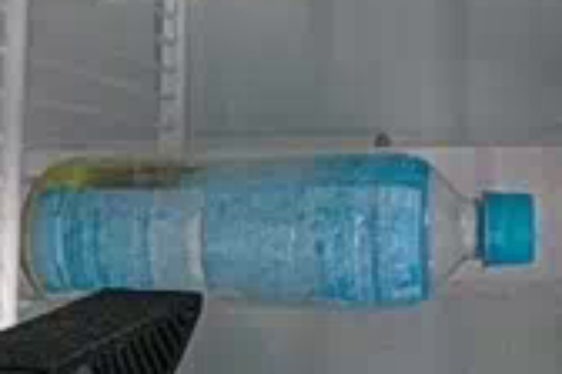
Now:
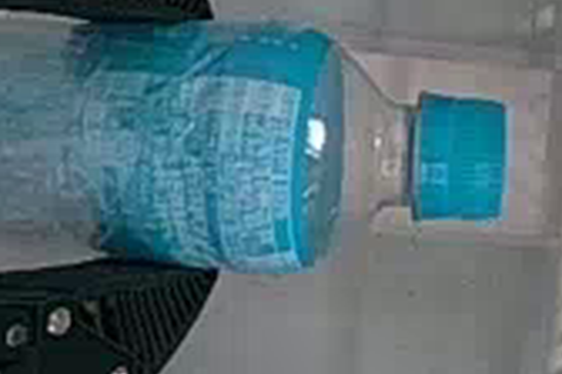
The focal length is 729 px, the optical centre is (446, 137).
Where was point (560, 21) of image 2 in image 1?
out of view
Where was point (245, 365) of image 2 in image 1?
out of view
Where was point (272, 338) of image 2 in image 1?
out of view
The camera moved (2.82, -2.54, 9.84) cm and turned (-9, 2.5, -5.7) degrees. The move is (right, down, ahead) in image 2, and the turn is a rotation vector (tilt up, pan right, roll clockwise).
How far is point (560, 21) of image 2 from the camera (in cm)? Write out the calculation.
Match in image 1: out of view, so can't triangulate
Depth by eye ~ 36.2 cm
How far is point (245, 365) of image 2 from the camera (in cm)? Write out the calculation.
Match in image 1: out of view, so can't triangulate
Depth by eye ~ 37.7 cm
